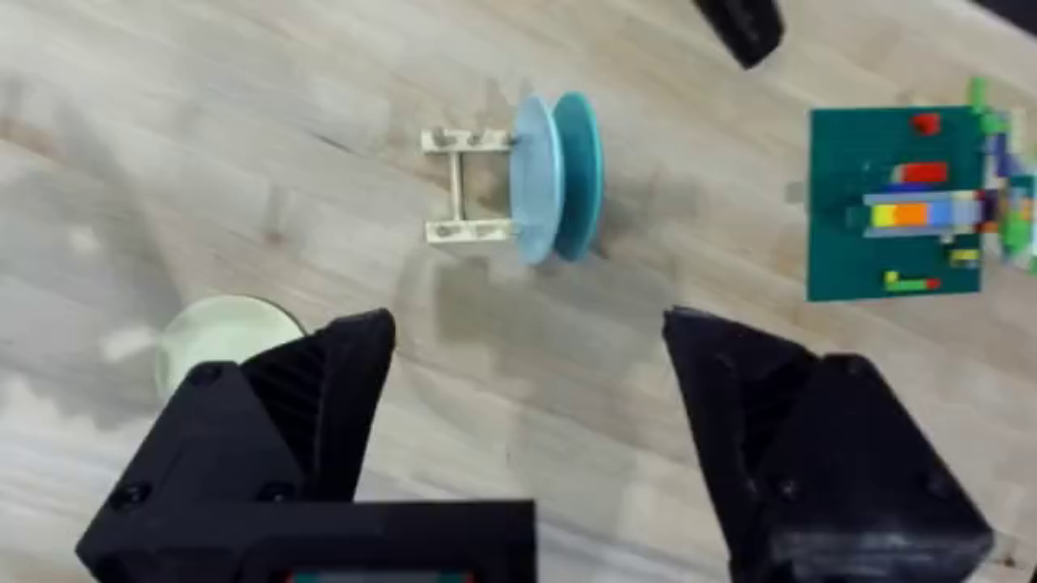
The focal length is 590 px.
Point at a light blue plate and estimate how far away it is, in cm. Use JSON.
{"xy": [538, 170], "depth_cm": 39.5}
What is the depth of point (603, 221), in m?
0.480
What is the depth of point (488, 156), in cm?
46.4
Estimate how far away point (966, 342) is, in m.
0.530
